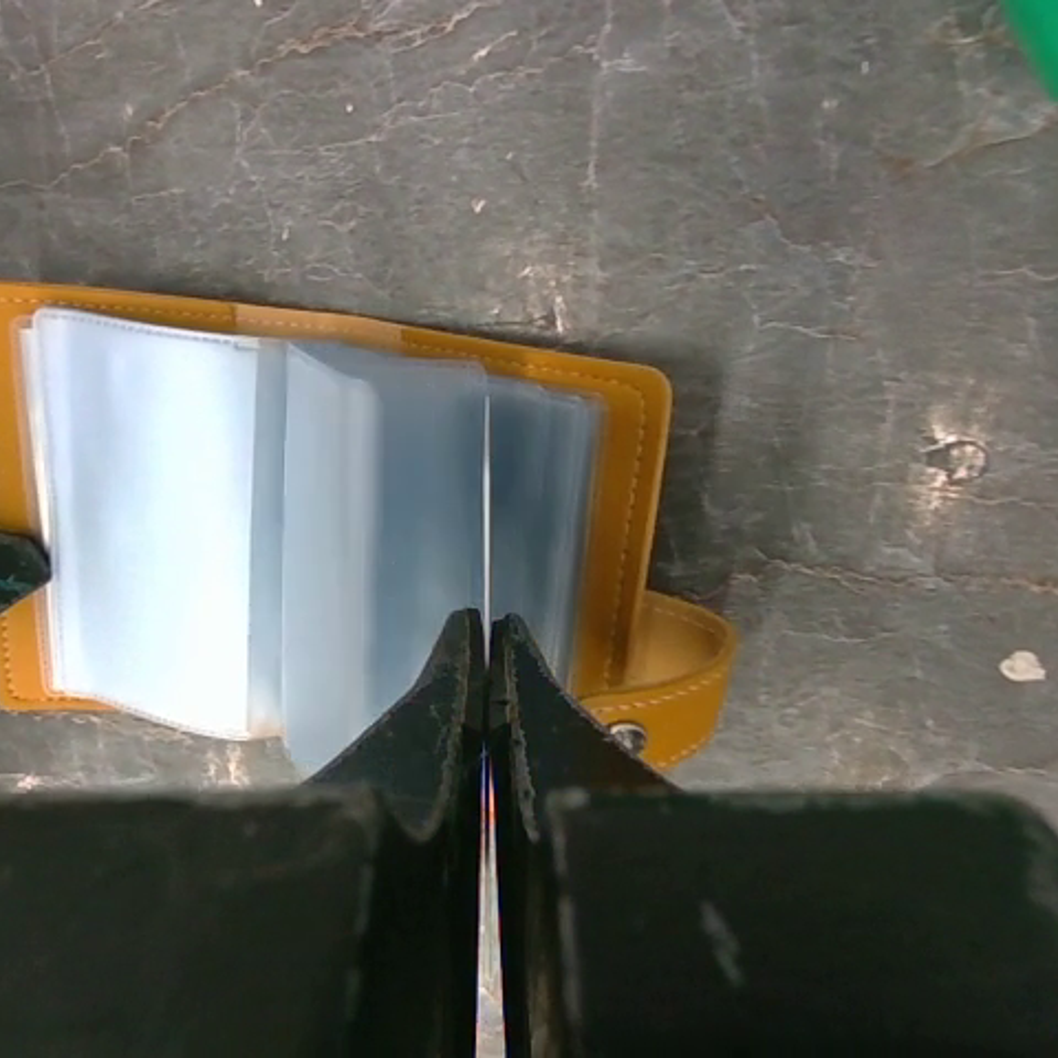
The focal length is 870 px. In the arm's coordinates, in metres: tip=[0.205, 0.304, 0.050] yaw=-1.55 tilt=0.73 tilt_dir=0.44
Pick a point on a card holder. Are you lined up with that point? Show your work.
Card holder: pixel (651, 655)
Spot straight below the gripper: (532, 591)
Offset right in the image ≈ 0.023 m
Offset up in the image ≈ -0.015 m
Image right, in the arm's axes = (cos(yaw), sin(yaw)) = (cos(-1.55), sin(-1.55)) = (0.021, -1.000)
Image up, in the arm's axes = (-sin(yaw), cos(yaw)) = (1.000, 0.021)
Move = offset right * image right + offset up * image up = 0.023 * (0.021, -1.000) + (-0.015) * (1.000, 0.021) = (-0.015, -0.023) m
Target = tip + move = (0.205, 0.304) + (-0.015, -0.023) = (0.190, 0.281) m
Distance to move = sqrt((-0.015)^2 + (-0.023)^2) = 0.027 m
Lined up (within 0.02 m)? 0.027 >= 0.02, so no
